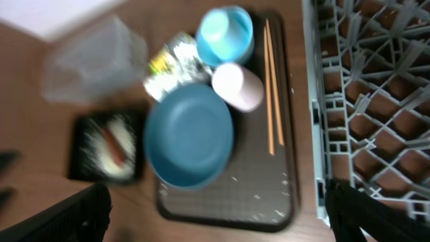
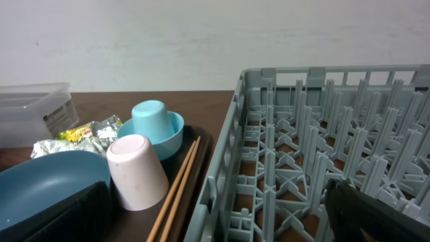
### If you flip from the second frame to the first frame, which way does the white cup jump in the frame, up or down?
Up.

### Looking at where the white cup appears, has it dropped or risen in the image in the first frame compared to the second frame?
Risen.

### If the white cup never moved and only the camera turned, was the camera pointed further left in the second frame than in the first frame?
No.

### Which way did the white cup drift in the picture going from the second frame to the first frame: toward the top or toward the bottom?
Toward the top.

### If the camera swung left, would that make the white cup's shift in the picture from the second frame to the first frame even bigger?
Yes.

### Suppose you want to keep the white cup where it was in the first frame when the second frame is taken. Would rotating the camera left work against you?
No.

